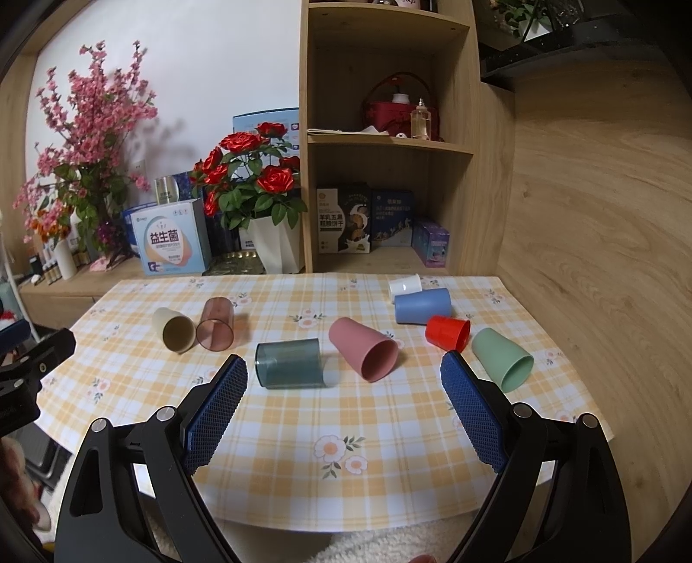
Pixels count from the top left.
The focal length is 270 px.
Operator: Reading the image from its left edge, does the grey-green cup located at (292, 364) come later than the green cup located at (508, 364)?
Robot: no
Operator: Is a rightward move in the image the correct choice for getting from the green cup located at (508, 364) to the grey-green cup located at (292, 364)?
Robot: no
